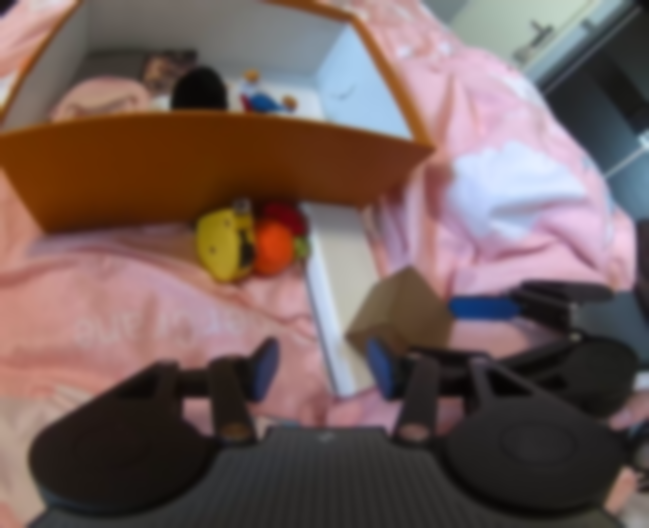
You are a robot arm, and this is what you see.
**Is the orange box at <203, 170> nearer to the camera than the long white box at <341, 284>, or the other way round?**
Closer: the orange box

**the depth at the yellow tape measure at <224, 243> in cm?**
Roughly 19.4 centimetres.

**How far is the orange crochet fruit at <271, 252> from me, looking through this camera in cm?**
21.0 centimetres from the camera.

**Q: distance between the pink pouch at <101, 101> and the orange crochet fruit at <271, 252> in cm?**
roughly 17.5 centimetres

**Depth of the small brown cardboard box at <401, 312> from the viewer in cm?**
19.3 centimetres, roughly.

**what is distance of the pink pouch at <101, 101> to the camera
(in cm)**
14.4 centimetres.

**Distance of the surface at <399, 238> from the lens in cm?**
About 27.7 centimetres from the camera.

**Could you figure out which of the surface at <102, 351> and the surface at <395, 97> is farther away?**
The surface at <395, 97>.

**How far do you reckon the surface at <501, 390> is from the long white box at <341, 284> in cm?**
Somewhere around 16.3 centimetres.

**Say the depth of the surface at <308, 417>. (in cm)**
The camera is 20.8 centimetres from the surface at <308, 417>.

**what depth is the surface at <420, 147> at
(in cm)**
About 20.0 centimetres from the camera.

